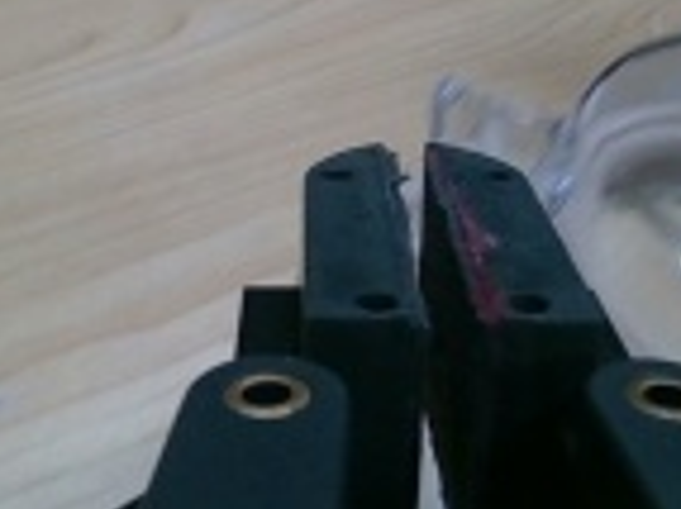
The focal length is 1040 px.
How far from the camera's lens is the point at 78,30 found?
317 mm

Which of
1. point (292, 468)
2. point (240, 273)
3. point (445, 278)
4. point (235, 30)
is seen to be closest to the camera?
point (292, 468)

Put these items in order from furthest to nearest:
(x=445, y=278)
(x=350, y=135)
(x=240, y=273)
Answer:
(x=350, y=135) > (x=240, y=273) > (x=445, y=278)

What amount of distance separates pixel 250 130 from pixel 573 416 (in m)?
0.23

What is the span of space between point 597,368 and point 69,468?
150mm

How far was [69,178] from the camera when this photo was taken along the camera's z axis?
0.871ft

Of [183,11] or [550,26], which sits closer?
[183,11]

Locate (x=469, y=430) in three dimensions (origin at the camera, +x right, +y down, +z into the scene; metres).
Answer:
(0.010, 0.014, 0.082)

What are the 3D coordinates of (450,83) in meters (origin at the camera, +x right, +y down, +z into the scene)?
(0.034, -0.053, 0.318)

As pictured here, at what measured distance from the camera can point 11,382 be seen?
21.6 centimetres

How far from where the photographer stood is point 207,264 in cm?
25.3

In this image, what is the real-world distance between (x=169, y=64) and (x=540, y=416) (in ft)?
0.83

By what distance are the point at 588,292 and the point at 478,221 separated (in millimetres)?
15

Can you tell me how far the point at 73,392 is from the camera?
218mm

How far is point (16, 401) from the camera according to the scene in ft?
0.70

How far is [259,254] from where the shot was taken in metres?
0.26

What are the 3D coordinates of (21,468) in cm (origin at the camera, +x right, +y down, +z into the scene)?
(-6.2, 4.1, 20.2)

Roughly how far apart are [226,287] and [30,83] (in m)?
0.10

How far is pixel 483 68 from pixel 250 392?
28.8 cm

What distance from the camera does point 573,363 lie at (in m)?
0.08

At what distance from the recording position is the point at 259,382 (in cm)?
7.3

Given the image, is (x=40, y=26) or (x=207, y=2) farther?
(x=207, y=2)

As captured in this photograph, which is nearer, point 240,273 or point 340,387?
point 340,387
